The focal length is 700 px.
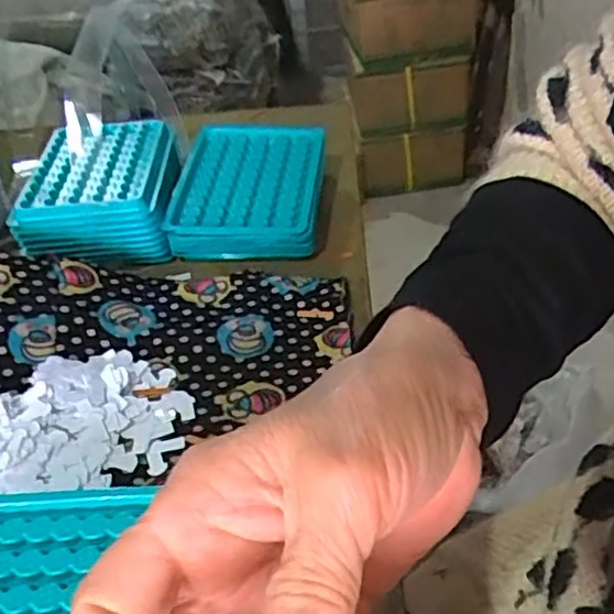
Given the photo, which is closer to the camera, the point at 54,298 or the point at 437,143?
the point at 54,298

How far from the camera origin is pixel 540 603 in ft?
1.137

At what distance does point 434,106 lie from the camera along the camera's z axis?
1.872 metres

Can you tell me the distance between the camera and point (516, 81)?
1534 millimetres

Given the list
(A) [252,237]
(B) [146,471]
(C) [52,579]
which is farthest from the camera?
(A) [252,237]

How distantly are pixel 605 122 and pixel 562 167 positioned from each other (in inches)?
1.22

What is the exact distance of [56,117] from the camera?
163.7cm

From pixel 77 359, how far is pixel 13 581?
0.148 meters

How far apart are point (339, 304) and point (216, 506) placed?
25.2cm

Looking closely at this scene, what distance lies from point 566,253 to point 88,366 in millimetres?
250

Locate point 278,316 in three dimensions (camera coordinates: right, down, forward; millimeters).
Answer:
(-16, 6, 412)

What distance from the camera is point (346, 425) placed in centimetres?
17.9

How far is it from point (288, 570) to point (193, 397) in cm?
20.9

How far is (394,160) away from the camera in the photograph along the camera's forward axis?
6.281 ft

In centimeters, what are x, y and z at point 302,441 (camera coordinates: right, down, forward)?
(-0.1, 3.5, 17.7)

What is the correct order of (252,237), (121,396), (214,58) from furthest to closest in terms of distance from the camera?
(214,58) > (252,237) > (121,396)

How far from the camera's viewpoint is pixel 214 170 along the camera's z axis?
20.46 inches

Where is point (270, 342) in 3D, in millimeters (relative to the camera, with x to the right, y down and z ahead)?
(-21, 21, 397)

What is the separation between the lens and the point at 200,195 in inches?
19.59

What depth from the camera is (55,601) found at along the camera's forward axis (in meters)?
0.260

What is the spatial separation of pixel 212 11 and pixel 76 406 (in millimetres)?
1552

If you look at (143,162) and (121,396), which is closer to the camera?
(121,396)

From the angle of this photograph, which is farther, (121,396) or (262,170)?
(262,170)
